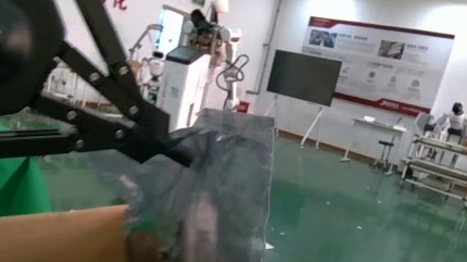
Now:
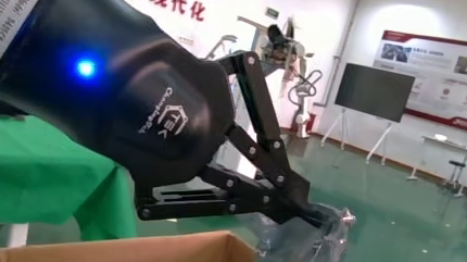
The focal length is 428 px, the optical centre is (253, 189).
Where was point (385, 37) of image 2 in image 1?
[311, 23]
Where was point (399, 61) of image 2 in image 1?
[326, 46]
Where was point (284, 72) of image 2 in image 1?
[210, 57]
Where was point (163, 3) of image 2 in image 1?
out of view
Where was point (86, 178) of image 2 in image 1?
out of view
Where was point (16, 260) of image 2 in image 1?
out of view
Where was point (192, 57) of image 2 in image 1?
out of view
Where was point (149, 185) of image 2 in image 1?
out of view
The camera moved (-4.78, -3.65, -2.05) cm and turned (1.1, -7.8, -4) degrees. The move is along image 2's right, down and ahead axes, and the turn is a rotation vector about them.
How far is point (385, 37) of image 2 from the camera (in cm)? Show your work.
Match in image 1: (311, 23)
Lens distortion: small
Without the rotation = (311, 23) rotated by (-1.1, 7.8, 4) degrees = (383, 34)
Disparity in y = 34 - 37 = -3 px, too small to triangulate
Depth by eye: about 789.8 cm
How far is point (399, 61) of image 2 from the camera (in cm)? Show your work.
Match in image 1: (326, 46)
Lens distortion: small
Without the rotation = (326, 46) rotated by (-1.1, 7.8, 4) degrees = (397, 58)
Disparity in y = 58 - 61 = -3 px, too small to triangulate
Depth by eye: about 763.9 cm
